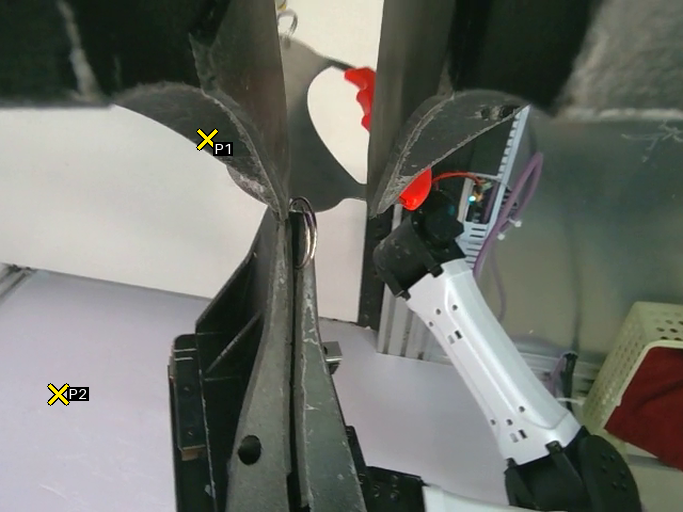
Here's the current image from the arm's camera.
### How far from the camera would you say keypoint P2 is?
About 71.4 cm.

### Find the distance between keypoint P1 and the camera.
About 8.6 cm.

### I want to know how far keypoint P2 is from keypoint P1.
About 79.8 cm.

